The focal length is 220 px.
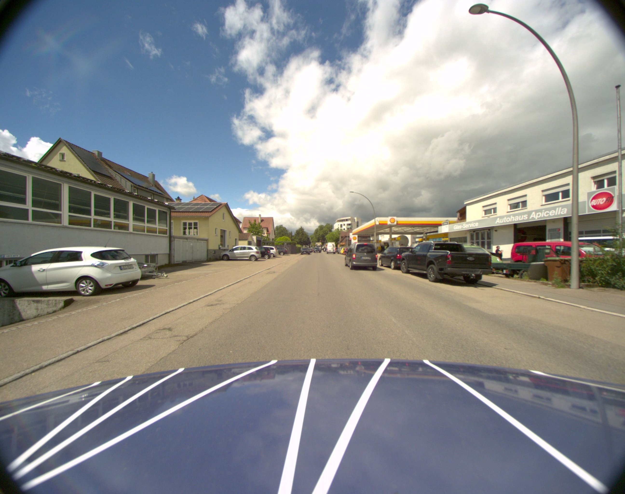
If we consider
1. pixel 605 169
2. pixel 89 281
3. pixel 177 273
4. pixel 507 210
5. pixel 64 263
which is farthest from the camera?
pixel 507 210

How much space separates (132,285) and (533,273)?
16160mm

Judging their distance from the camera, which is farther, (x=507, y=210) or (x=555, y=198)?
(x=507, y=210)

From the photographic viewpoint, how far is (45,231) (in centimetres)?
888

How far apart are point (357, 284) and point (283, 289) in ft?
10.8

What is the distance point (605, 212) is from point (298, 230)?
230ft

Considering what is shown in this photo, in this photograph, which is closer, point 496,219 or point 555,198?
point 555,198

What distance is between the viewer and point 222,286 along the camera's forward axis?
934 cm

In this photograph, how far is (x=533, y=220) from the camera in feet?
60.2

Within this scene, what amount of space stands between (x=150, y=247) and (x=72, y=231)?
4.74 metres

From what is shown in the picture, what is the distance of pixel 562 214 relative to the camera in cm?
1617

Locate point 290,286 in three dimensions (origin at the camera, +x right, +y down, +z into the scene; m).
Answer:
(-0.98, 1.60, 9.46)

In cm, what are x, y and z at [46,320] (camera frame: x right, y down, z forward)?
(-729, 194, 599)

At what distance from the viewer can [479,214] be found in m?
25.7

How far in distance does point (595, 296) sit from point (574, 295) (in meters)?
0.44

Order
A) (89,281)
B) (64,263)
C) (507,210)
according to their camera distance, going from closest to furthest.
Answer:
(89,281)
(64,263)
(507,210)

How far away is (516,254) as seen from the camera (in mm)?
14061

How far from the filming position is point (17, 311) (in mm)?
5982

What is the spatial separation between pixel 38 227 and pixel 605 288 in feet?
68.7

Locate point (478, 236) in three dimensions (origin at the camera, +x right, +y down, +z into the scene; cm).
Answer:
(2061, -161, 2747)

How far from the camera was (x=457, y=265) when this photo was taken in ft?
27.8

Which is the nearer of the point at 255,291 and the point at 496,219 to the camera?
the point at 255,291

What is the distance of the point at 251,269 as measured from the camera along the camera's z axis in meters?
15.6
